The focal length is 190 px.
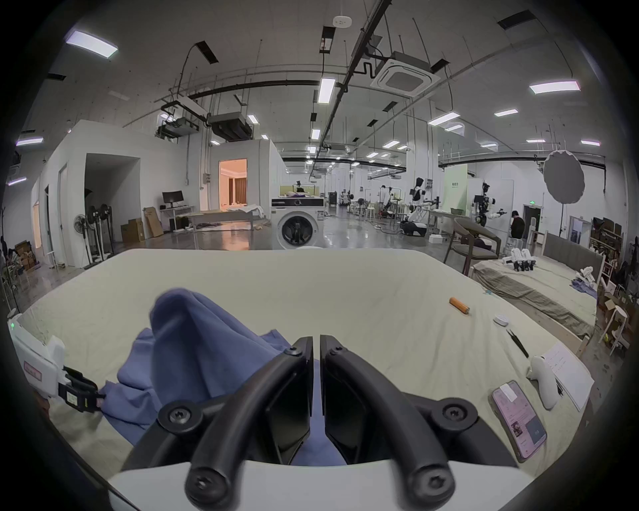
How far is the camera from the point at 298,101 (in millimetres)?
6384

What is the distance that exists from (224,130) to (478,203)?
23.827ft

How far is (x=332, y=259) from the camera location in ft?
2.824

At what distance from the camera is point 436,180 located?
599.8cm

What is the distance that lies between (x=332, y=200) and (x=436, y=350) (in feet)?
26.190

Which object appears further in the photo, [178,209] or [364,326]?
[178,209]

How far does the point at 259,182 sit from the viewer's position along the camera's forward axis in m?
6.375

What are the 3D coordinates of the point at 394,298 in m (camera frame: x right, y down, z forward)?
(0.221, 0.127, 0.526)

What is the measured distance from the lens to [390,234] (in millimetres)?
4799

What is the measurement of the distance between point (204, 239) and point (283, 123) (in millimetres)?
6919

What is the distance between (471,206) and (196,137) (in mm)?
8470

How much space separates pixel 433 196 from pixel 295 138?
6.636 meters

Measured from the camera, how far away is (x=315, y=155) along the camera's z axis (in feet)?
25.023

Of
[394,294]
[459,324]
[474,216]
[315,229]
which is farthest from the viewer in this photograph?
[474,216]

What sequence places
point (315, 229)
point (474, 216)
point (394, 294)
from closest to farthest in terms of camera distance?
point (394, 294), point (315, 229), point (474, 216)

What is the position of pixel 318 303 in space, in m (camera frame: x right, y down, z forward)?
(-0.003, 0.129, 0.506)

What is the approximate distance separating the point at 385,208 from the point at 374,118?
458.0cm

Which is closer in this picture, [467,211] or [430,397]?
[430,397]

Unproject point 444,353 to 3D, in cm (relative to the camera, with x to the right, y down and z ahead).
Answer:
(25.6, 19.9, 30.0)

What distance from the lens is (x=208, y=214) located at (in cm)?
182.4

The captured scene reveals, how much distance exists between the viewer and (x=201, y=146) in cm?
507.0

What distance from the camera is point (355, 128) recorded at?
7.624m

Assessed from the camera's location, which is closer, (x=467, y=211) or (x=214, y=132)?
(x=467, y=211)
